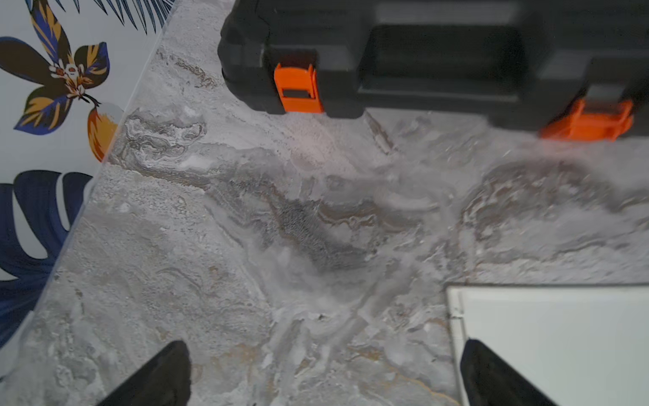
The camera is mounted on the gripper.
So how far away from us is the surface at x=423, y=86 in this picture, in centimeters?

22.4 centimeters

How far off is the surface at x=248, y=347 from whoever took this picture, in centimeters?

23.2 centimeters

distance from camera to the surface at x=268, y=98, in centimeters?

25.6 centimeters

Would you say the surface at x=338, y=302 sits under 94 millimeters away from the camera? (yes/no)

No

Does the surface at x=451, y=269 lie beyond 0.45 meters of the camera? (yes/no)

No

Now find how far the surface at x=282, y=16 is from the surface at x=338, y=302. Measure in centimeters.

22.5 centimeters

